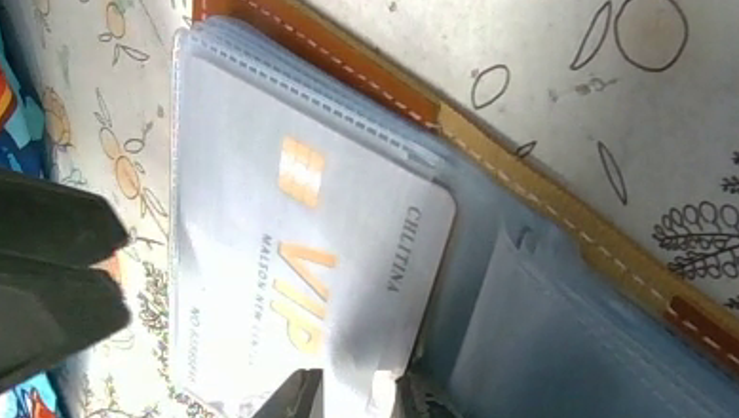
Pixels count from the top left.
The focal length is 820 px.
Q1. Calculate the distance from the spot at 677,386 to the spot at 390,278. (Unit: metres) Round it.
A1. 0.05 m

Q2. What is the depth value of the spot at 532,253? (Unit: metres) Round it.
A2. 0.11 m

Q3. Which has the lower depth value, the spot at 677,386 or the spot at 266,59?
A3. the spot at 677,386

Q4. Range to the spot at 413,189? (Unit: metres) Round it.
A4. 0.12 m

